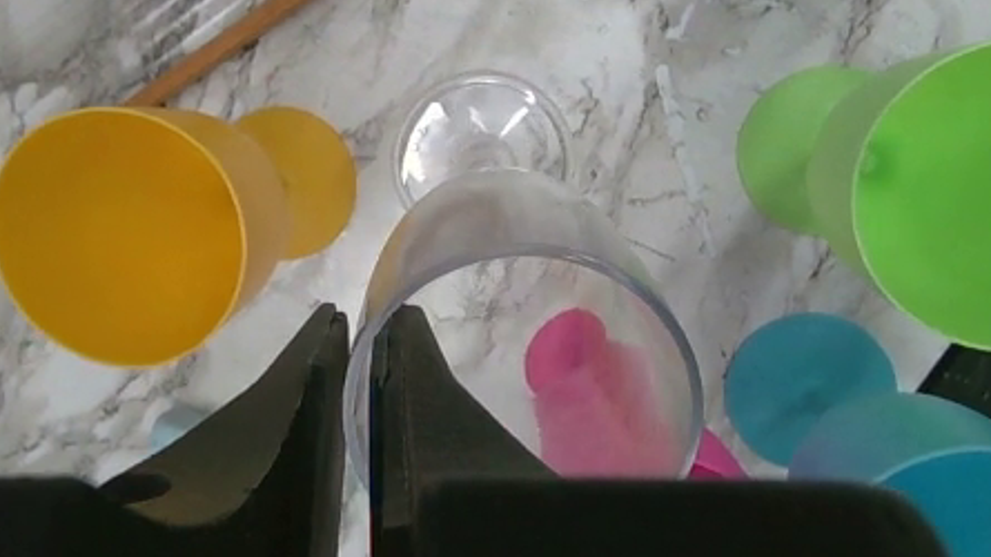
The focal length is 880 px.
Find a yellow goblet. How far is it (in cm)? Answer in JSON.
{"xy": [141, 221], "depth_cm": 33.2}
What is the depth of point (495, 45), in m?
0.40
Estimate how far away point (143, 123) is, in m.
0.28
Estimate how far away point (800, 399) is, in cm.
39.6
